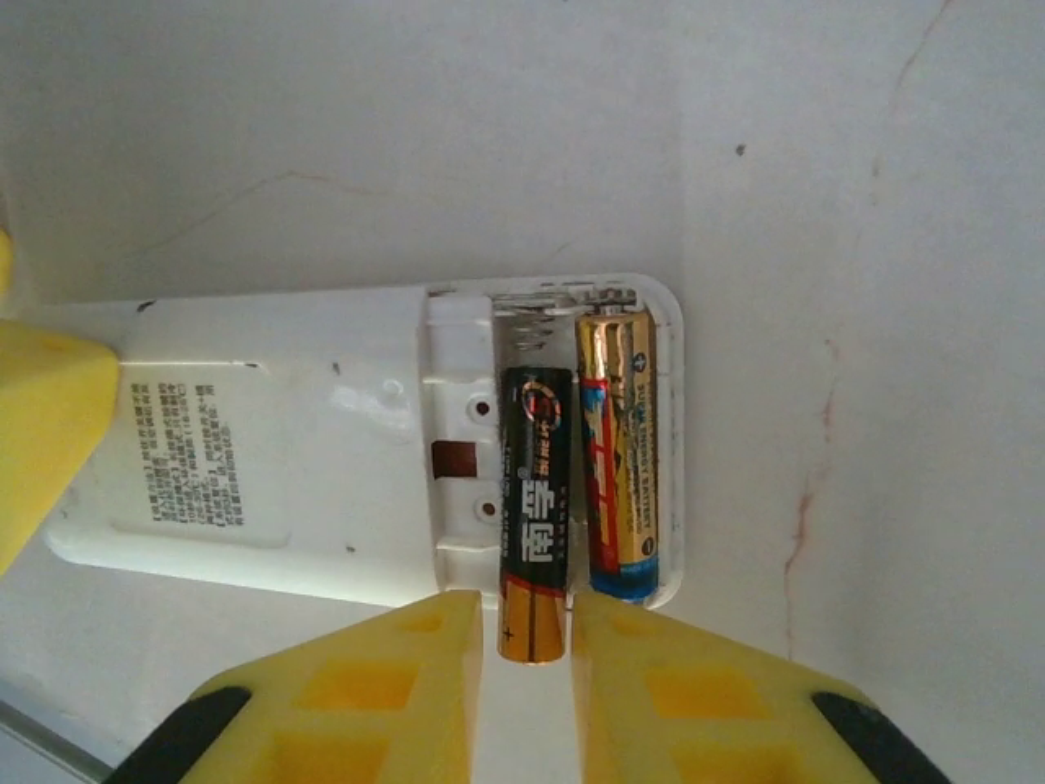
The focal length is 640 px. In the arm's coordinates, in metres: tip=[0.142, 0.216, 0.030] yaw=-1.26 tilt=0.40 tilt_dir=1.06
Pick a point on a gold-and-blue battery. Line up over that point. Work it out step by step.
Gold-and-blue battery: pixel (622, 456)
Spot straight below the gripper: (531, 616)
Offset right in the image ≈ 0.012 m
Offset up in the image ≈ 0.024 m
Image right, in the arm's axes = (cos(yaw), sin(yaw)) = (cos(-1.26), sin(-1.26)) = (0.306, -0.952)
Image up, in the arm's axes = (-sin(yaw), cos(yaw)) = (0.952, 0.306)
Move = offset right × image right + offset up × image up = 0.012 × (0.306, -0.952) + 0.024 × (0.952, 0.306) = (0.027, -0.004) m
New position = tip + move = (0.142, 0.216) + (0.027, -0.004) = (0.169, 0.212) m
Distance to move = √(0.027² + (-0.004)²) = 0.027 m
Lined up to begin with (within 0.02 m)? 0.027 ≥ 0.02, so no
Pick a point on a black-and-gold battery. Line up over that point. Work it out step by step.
Black-and-gold battery: pixel (534, 490)
Spot straight below the gripper: (531, 616)
Offset right in the image ≈ 0.000 m
Offset up in the image ≈ 0.019 m
Image right, in the arm's axes = (cos(yaw), sin(yaw)) = (cos(-1.26), sin(-1.26)) = (0.306, -0.952)
Image up, in the arm's axes = (-sin(yaw), cos(yaw)) = (0.952, 0.306)
Move = offset right × image right + offset up × image up = 0.000 × (0.306, -0.952) + 0.019 × (0.952, 0.306) = (0.018, 0.006) m
New position = tip + move = (0.142, 0.216) + (0.018, 0.006) = (0.160, 0.222) m
Distance to move = √(0.018² + 0.006²) = 0.019 m
Lined up to begin with (within 0.02 m)? 0.019 < 0.02, so yes
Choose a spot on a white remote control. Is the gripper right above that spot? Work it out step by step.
White remote control: pixel (278, 456)
Spot straight below the gripper: (531, 616)
Offset right in the image ≈ -0.043 m
Offset up in the image ≈ 0.021 m
Image right, in the arm's axes = (cos(yaw), sin(yaw)) = (cos(-1.26), sin(-1.26)) = (0.306, -0.952)
Image up, in the arm's axes = (-sin(yaw), cos(yaw)) = (0.952, 0.306)
Move = offset right × image right + offset up × image up = -0.043 × (0.306, -0.952) + 0.021 × (0.952, 0.306) = (0.007, 0.047) m
New position = tip + move = (0.142, 0.216) + (0.007, 0.047) = (0.149, 0.263) m
Distance to move = √(0.007² + 0.047²) = 0.048 m
Lined up (within 0.02 m)? 0.048 ≥ 0.02, so no
